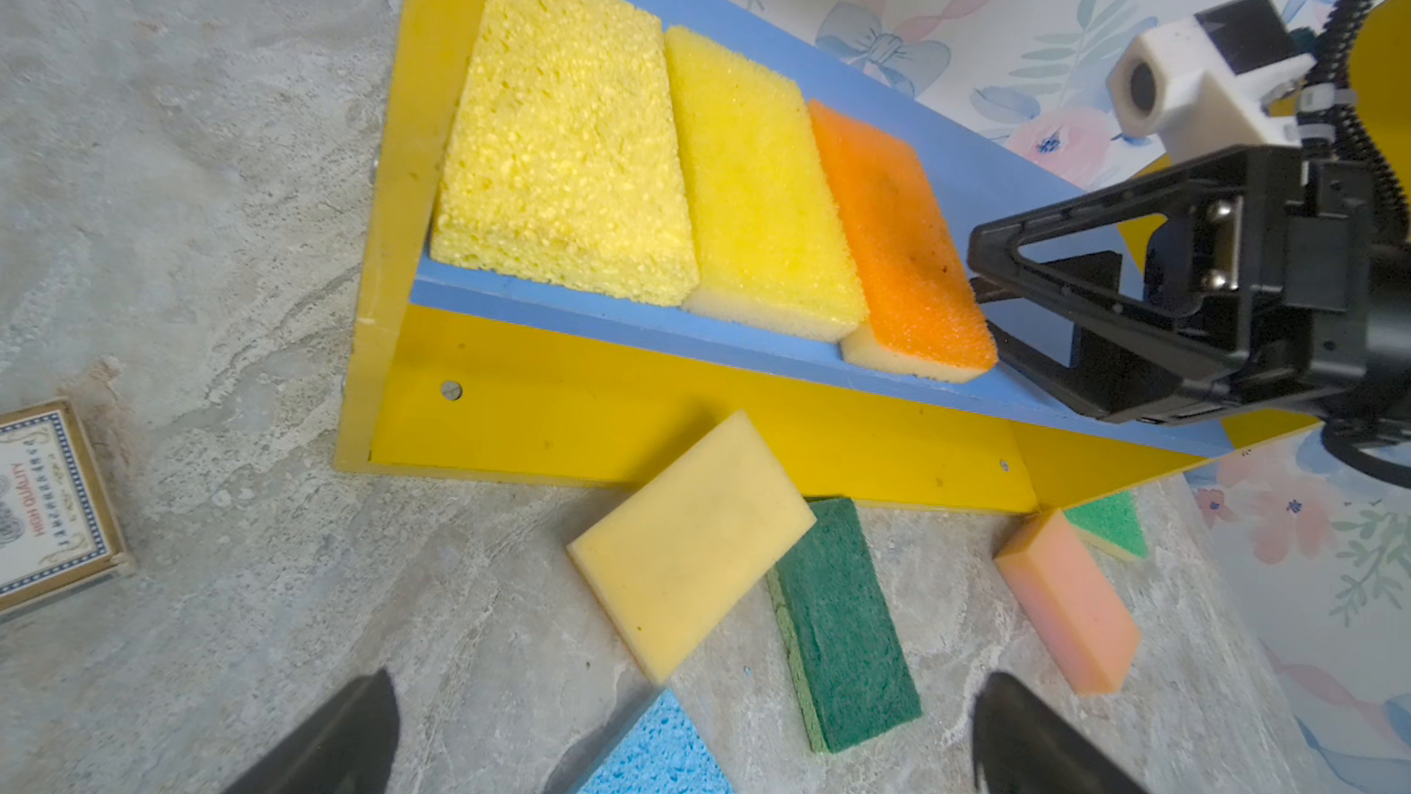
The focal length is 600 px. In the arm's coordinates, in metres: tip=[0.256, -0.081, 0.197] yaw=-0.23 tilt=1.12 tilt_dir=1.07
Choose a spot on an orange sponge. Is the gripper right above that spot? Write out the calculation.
Orange sponge: at (922, 333)
Spot straight below the gripper: (442, 757)
Offset right in the image ≈ 0.120 m
Offset up in the image ≈ 0.123 m
Image right, in the arm's axes = (cos(yaw), sin(yaw)) = (cos(-0.23), sin(-0.23)) = (0.974, -0.228)
Image up, in the arm's axes = (-sin(yaw), cos(yaw)) = (0.228, 0.974)
Move = offset right × image right + offset up × image up = 0.120 × (0.974, -0.228) + 0.123 × (0.228, 0.974) = (0.145, 0.092) m
New position = tip + move = (0.256, -0.081) + (0.145, 0.092) = (0.401, 0.011) m
Length of the move = √(0.145² + 0.092²) = 0.172 m
Lined up (within 0.02 m)? 0.172 ≥ 0.02, so no
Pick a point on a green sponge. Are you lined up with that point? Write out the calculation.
Green sponge: at (856, 692)
Spot straight below the gripper: (442, 757)
Offset right in the image ≈ 0.199 m
Offset up in the image ≈ 0.027 m
Image right, in the arm's axes = (cos(yaw), sin(yaw)) = (cos(-0.23), sin(-0.23)) = (0.974, -0.228)
Image up, in the arm's axes = (-sin(yaw), cos(yaw)) = (0.228, 0.974)
Move = offset right × image right + offset up × image up = 0.199 × (0.974, -0.228) + 0.027 × (0.228, 0.974) = (0.200, -0.019) m
New position = tip + move = (0.256, -0.081) + (0.200, -0.019) = (0.456, -0.100) m
Length of the move = √(0.200² + (-0.019)²) = 0.201 m
Lined up (within 0.02 m)? 0.201 ≥ 0.02, so no
